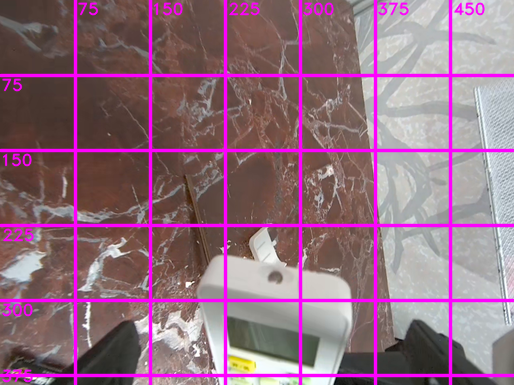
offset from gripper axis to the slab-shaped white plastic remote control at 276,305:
0.2 centimetres to the right, then 1.3 centimetres up
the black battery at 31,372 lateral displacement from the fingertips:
14.6 centimetres to the left
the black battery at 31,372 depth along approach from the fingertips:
3.9 centimetres
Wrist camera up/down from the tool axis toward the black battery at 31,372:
down
